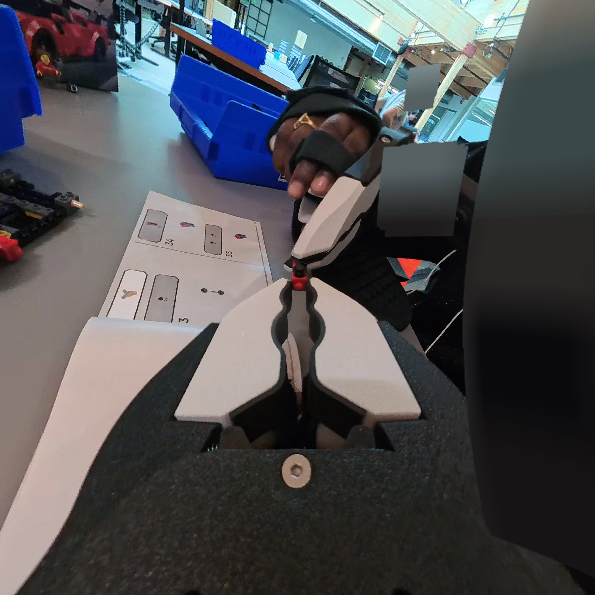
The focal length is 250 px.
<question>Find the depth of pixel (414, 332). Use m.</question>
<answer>It's 0.294 m away.</answer>
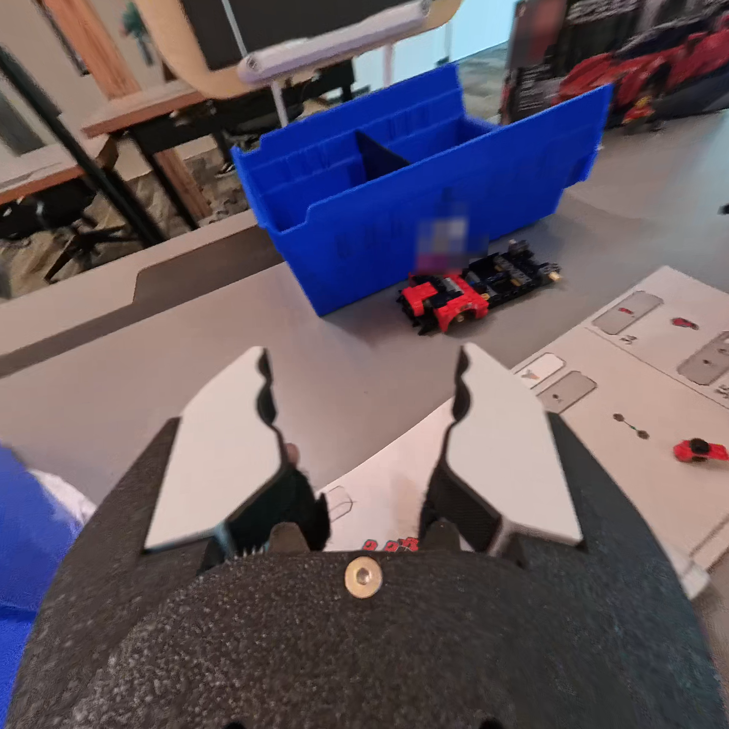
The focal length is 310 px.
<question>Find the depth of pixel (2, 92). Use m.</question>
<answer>It's 3.139 m away.</answer>
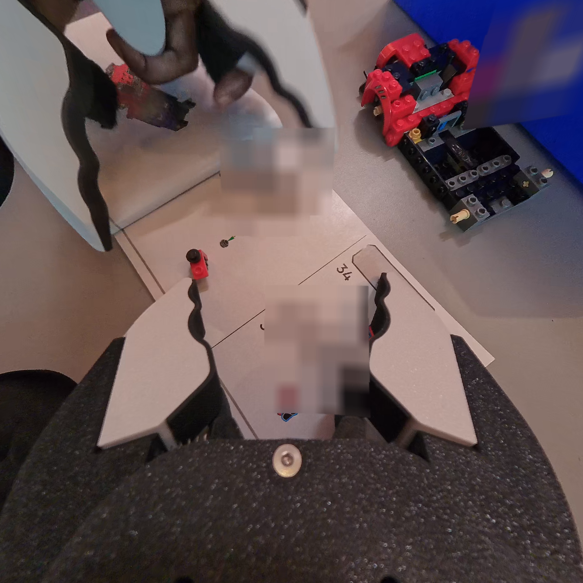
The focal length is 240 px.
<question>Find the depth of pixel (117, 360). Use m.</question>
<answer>It's 0.076 m away.</answer>
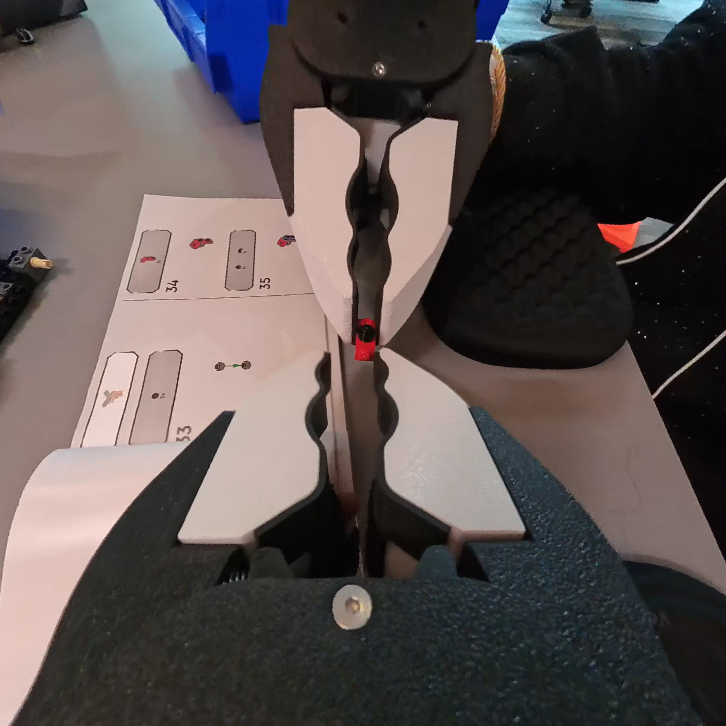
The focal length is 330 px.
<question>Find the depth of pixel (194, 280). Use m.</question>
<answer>It's 0.206 m away.</answer>
